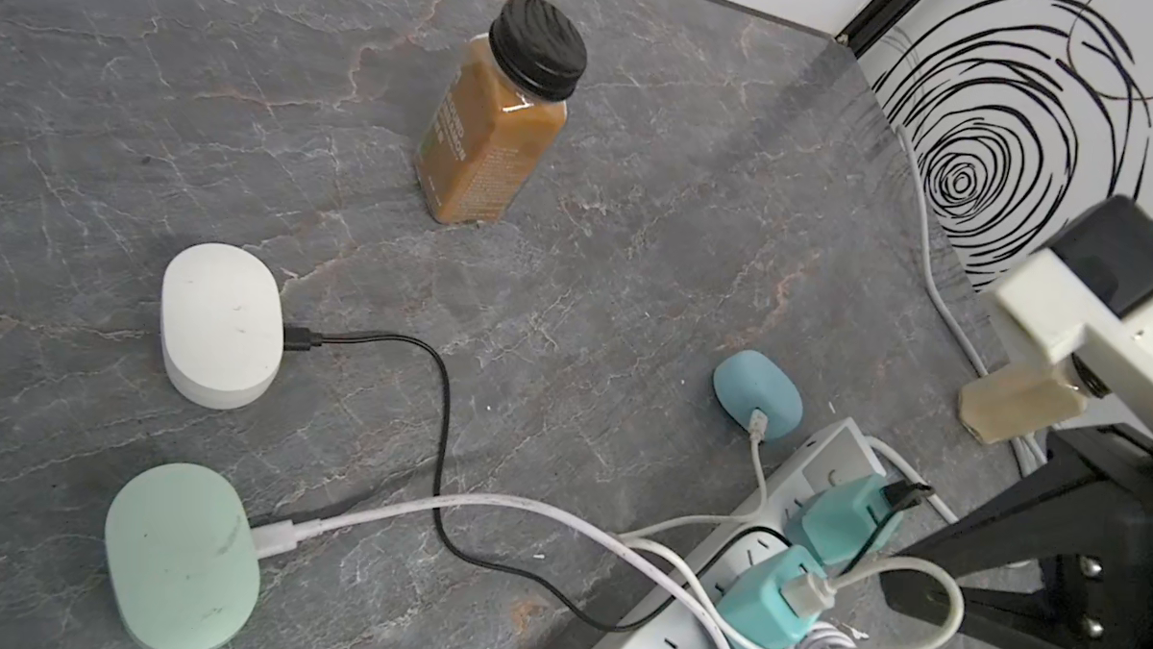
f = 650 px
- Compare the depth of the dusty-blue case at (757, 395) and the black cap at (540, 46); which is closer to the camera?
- the black cap
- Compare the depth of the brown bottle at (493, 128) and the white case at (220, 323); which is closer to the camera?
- the white case
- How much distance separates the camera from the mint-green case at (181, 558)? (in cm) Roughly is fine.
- 21 centimetres
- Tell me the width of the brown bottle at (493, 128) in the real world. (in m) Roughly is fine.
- 0.05 metres
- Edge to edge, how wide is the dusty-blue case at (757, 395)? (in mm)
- 43 millimetres
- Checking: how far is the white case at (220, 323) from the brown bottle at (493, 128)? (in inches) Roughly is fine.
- 5 inches
